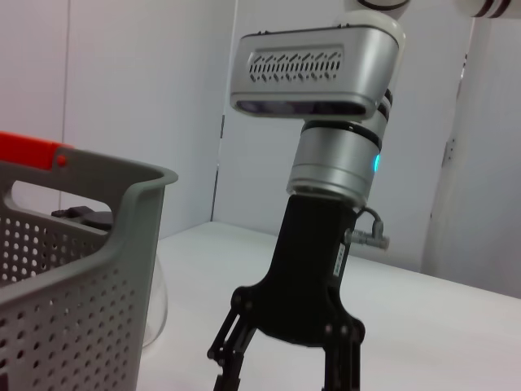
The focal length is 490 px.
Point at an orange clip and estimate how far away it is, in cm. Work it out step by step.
Position in the image: (24, 147)
Edges: (26, 165), (31, 137)
Span in the image = sqrt((31 - 26)^2 + (165 - 137)^2) = 28 px
True span ≈ 2.4 cm
Distance = focal length * true span / span in the image = 490 * 2.4 / 28 = 42.0 cm
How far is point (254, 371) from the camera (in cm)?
46.5
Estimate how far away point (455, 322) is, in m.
0.642
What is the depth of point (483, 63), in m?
0.777
